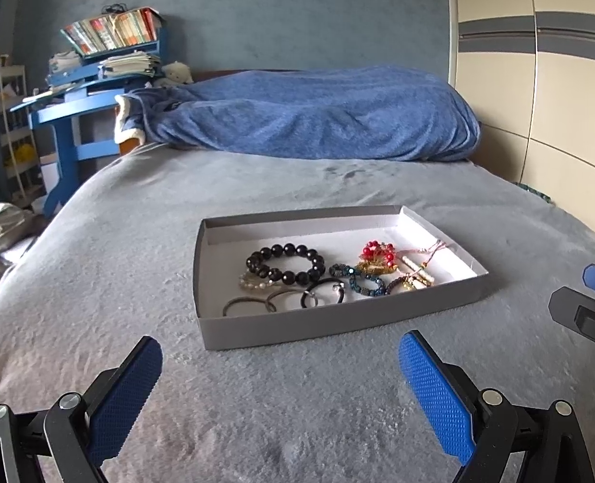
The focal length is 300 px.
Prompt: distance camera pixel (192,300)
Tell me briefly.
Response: Estimated at 27.4 cm.

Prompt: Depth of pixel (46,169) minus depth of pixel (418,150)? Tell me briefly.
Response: Depth difference is 36.8 cm.

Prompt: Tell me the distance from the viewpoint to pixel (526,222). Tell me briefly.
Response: About 52.1 cm.

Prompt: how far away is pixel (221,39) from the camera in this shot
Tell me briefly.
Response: 142.3 cm, roughly.

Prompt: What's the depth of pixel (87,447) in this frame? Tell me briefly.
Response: Roughly 4.7 cm.

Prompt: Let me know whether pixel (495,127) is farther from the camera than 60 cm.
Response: Yes

